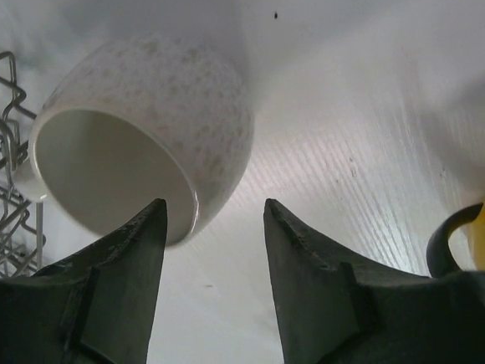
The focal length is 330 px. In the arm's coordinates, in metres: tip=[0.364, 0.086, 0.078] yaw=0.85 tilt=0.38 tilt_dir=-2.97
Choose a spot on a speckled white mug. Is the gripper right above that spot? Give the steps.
Speckled white mug: at (149, 120)
Going straight down, the gripper lands at: (215, 200)
Offset right in the image ≈ -0.018 m
Offset up in the image ≈ 0.049 m
Image right, in the arm's axes = (cos(yaw), sin(yaw)) = (cos(0.85), sin(0.85)) = (0.660, 0.751)
Image up, in the arm's axes = (-sin(yaw), cos(yaw)) = (-0.751, 0.660)
Move = offset right × image right + offset up × image up = -0.018 × (0.660, 0.751) + 0.049 × (-0.751, 0.660) = (-0.049, 0.019) m
Goal = tip + move = (0.364, 0.086) + (-0.049, 0.019) = (0.315, 0.105) m
Distance to move = √((-0.049)² + 0.019²) = 0.053 m
Lined up (within 0.02 m)? 0.053 ≥ 0.02, so no
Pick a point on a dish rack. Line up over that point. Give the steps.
Dish rack: at (12, 243)
Going straight down, the gripper lands at: (215, 200)
Offset right in the image ≈ -0.267 m
Offset up in the image ≈ -0.202 m
Image right, in the arm's axes = (cos(yaw), sin(yaw)) = (cos(0.85), sin(0.85)) = (0.660, 0.751)
Image up, in the arm's axes = (-sin(yaw), cos(yaw)) = (-0.751, 0.660)
Move = offset right × image right + offset up × image up = -0.267 × (0.660, 0.751) + (-0.202) × (-0.751, 0.660) = (-0.025, -0.334) m
Goal = tip + move = (0.364, 0.086) + (-0.025, -0.334) = (0.339, -0.248) m
Distance to move = √((-0.025)² + (-0.334)²) = 0.335 m
Lined up before moving (within 0.02 m)? 0.335 ≥ 0.02, so no
